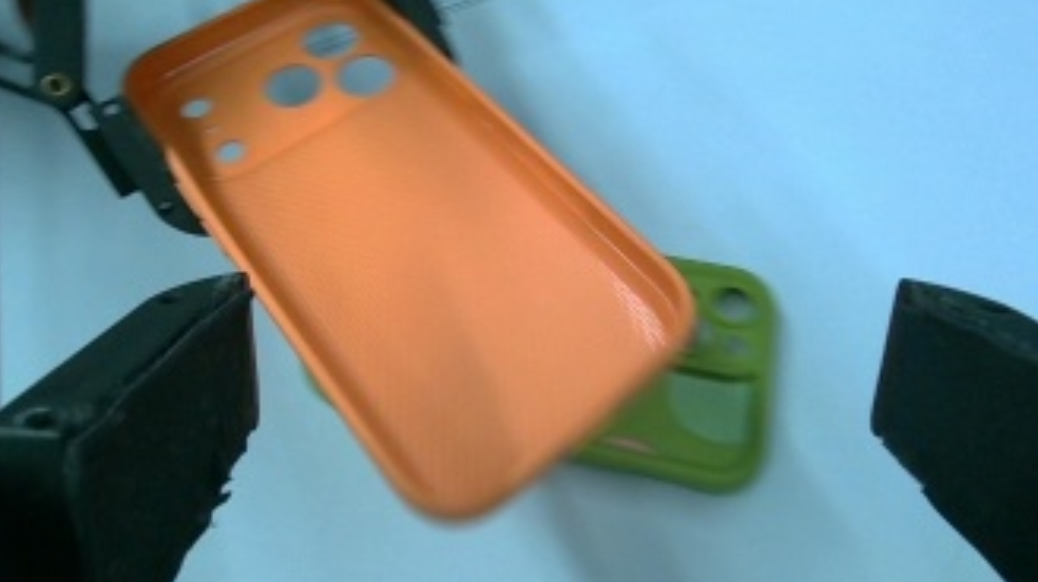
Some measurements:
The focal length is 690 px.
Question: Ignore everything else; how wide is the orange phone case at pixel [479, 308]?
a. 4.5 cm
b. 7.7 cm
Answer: b.

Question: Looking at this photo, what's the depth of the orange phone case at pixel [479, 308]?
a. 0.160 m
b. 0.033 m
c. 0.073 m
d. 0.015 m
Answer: a.

